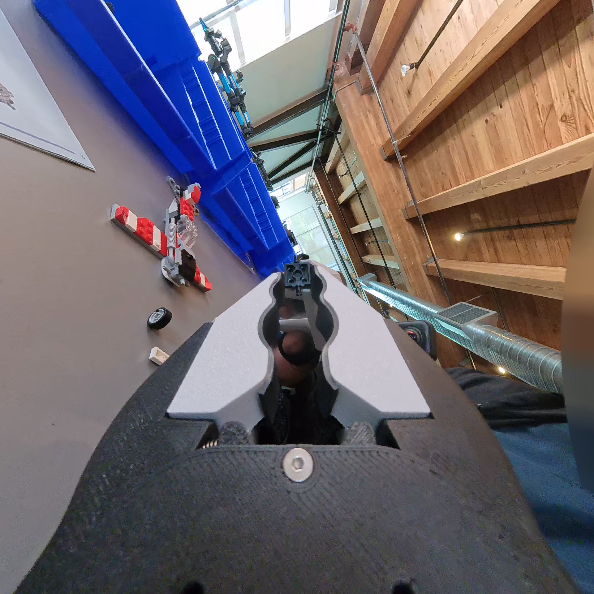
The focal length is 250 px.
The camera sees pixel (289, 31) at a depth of 340.0 cm.
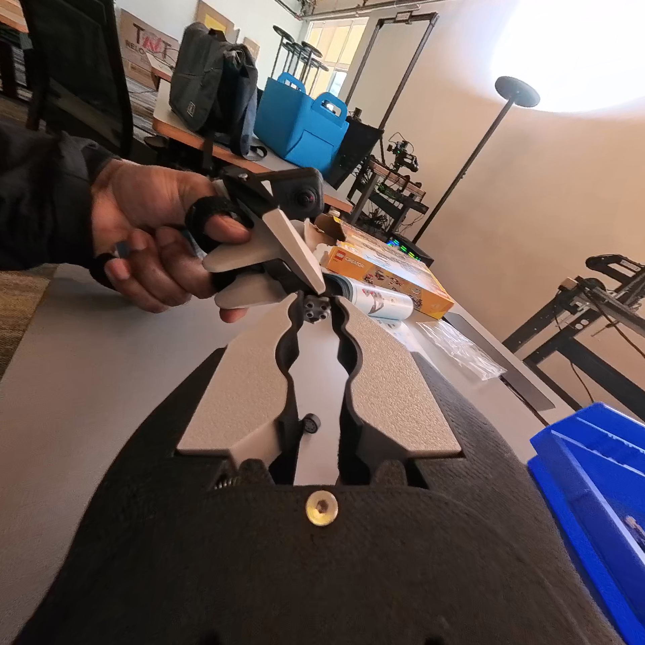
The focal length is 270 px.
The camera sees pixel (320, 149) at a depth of 132.2 cm.
